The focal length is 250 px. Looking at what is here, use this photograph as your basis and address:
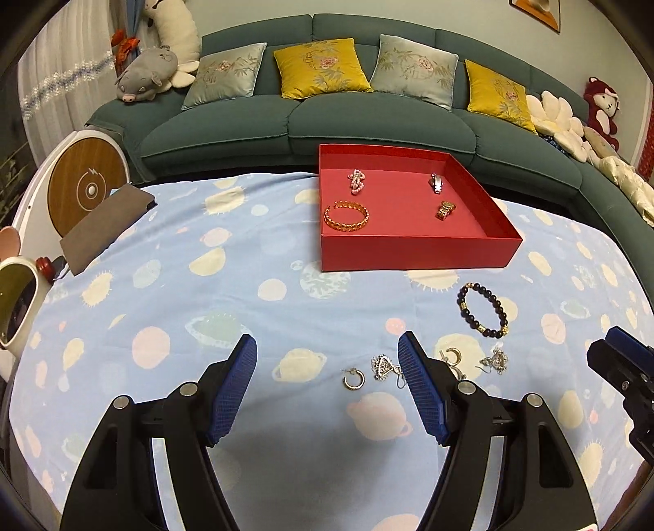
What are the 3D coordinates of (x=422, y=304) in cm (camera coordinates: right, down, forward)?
(9.3, 2.9, 24.0)

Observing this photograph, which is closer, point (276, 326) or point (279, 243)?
point (276, 326)

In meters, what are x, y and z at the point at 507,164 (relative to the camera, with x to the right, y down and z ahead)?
(0.699, -0.431, 0.738)

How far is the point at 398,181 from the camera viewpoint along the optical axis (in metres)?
0.396

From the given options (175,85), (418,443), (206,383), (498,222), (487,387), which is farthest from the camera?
(175,85)

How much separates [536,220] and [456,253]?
0.279 metres

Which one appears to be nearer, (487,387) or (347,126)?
(487,387)

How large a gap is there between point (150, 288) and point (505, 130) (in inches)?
51.05

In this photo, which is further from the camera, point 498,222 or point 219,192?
point 219,192

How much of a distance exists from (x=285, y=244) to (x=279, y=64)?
1214mm

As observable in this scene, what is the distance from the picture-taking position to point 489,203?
295 millimetres

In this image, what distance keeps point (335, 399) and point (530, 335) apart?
0.726ft

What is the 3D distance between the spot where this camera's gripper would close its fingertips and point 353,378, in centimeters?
8.4

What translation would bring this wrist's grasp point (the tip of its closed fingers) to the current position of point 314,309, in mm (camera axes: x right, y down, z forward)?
(-13, -2, 109)

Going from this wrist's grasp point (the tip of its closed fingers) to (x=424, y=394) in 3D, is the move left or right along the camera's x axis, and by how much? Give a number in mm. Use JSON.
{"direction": "right", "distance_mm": 36}

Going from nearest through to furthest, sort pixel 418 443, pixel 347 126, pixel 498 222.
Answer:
pixel 418 443 → pixel 498 222 → pixel 347 126

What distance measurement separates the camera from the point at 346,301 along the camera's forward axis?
24.4cm

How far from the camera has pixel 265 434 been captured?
0.530 feet

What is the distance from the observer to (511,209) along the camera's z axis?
36.0 centimetres

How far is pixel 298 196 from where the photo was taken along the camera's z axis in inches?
14.28

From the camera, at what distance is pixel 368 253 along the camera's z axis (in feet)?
0.805

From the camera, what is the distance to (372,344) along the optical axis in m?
0.214

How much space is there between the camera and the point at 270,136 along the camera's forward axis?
2.601 ft

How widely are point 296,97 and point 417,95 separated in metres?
0.573

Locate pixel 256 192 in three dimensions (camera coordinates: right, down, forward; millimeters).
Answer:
(-112, -127, 368)

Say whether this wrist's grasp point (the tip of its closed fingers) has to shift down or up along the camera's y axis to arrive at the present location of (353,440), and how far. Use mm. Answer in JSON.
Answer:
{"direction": "down", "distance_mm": 89}

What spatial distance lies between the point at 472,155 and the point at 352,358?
36.83 inches
